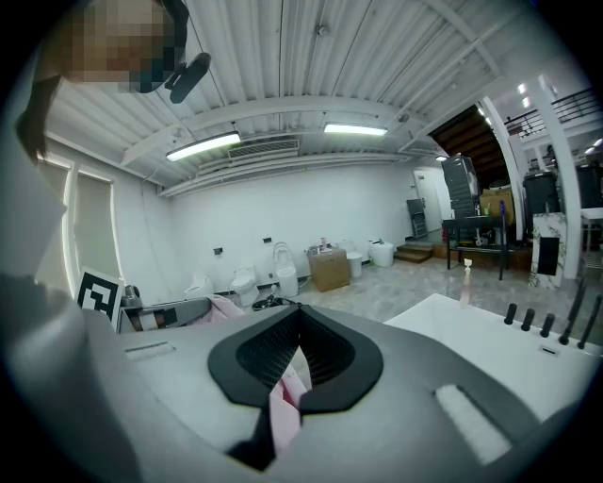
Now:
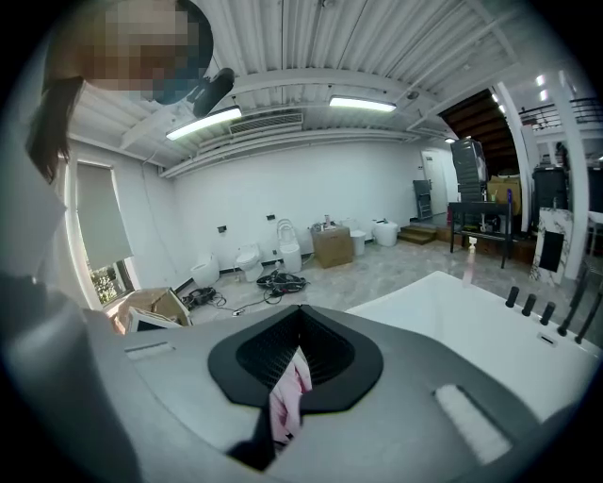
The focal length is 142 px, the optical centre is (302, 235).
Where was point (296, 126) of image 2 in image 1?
[292, 152]
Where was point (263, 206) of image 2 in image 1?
[259, 228]
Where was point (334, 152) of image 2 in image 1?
[329, 176]
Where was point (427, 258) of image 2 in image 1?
[424, 277]
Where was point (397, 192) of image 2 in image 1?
[391, 213]
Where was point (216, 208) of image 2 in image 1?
[213, 230]
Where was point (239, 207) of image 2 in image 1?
[236, 229]
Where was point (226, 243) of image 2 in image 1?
[222, 266]
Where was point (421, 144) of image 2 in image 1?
[413, 164]
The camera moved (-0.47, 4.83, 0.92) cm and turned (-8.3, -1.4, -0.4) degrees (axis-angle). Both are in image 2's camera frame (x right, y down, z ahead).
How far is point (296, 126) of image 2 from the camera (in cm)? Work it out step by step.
In image 1: (292, 152)
Lens distortion: too large to triangulate
Depth by eye ~ 219.8 cm
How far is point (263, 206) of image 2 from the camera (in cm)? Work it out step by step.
In image 1: (259, 228)
Lens distortion: small
Corrected for the turn = (259, 228) rotated by (8.3, 1.4, 0.4) degrees = (262, 207)
Parallax in x = 262 - 263 = -1 px, too small to triangulate
Depth by eye ~ 290.0 cm
